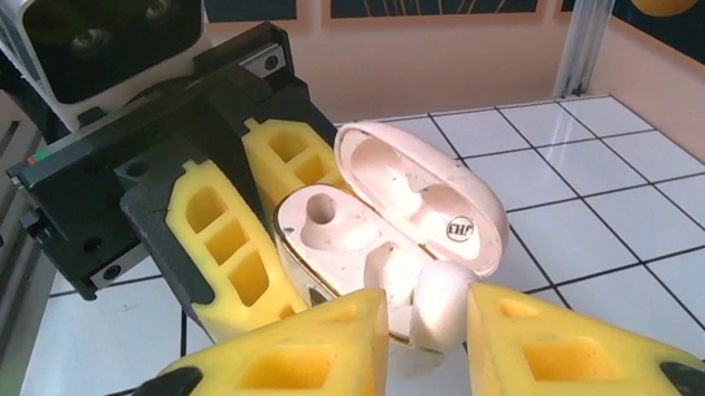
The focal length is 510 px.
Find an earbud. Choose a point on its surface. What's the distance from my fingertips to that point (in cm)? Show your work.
Where the fingertips would meet: pixel (426, 312), depth ~ 9.3 cm
Earbud: pixel (438, 305), depth ~ 10.2 cm
Ahead = object depth - fingertip depth = 10.2 - 9.3 = 0.9 cm
Right of the fingertips ~ 0.3 cm
Down from the fingertips ~ 0.2 cm
Straight-line distance = sqrt(ahead**2 + right**2 + down**2) = sqrt(0.9**2 + 0.3**2 + 0.2**2) = 1.0 cm
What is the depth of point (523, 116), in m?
0.709
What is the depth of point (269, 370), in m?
0.071
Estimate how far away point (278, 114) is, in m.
0.167
